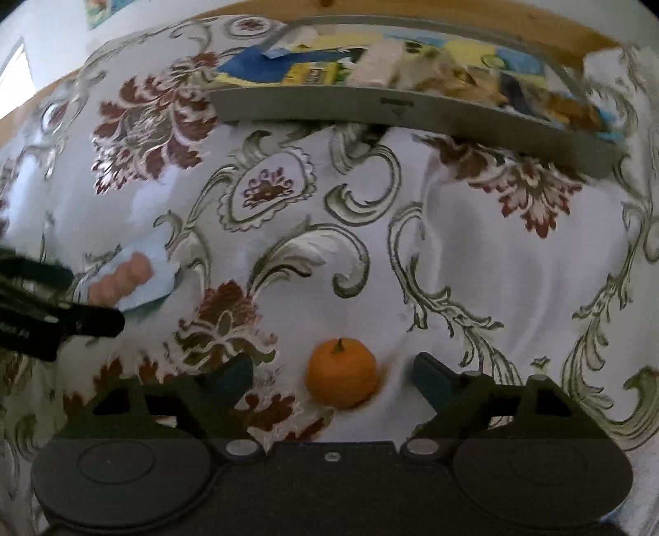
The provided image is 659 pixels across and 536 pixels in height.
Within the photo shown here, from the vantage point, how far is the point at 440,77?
0.583 ft

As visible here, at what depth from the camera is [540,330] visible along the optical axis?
152 mm

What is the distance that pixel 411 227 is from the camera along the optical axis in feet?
0.584

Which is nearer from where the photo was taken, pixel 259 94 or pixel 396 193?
pixel 396 193

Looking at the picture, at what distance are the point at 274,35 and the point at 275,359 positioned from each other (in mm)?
382

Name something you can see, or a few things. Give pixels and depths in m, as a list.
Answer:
- mandarin [342,371]: 0.143 m

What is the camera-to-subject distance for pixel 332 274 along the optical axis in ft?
0.580

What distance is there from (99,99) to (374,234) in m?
0.346

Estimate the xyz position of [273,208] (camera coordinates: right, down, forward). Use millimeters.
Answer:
(-37, -49, 188)

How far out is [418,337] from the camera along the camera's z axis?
0.555 feet

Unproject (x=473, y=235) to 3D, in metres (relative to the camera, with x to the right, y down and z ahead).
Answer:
(0.085, -0.030, 0.172)

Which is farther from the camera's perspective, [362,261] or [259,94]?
[259,94]

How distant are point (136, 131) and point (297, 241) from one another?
0.226 m

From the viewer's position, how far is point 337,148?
219 mm

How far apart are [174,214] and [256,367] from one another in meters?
0.164

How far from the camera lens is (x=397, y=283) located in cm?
17.8

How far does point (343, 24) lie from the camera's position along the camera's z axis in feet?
1.047

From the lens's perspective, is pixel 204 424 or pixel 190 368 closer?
pixel 204 424
